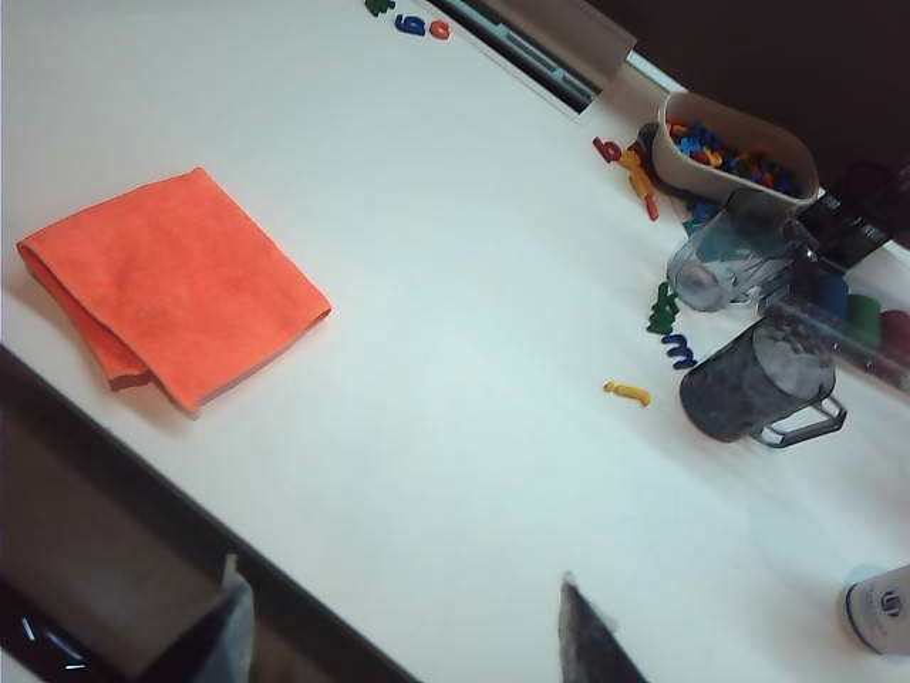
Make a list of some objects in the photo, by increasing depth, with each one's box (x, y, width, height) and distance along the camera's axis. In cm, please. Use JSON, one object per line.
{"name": "orange cloth", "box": [17, 168, 313, 245], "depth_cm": 45.3}
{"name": "white can", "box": [845, 565, 65, 90], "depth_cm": 49.2}
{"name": "dark gray mug", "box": [680, 314, 166, 134], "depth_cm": 49.7}
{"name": "clear glass cup", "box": [667, 189, 139, 123], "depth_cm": 56.8}
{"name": "beige plastic container", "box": [653, 92, 166, 120], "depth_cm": 71.9}

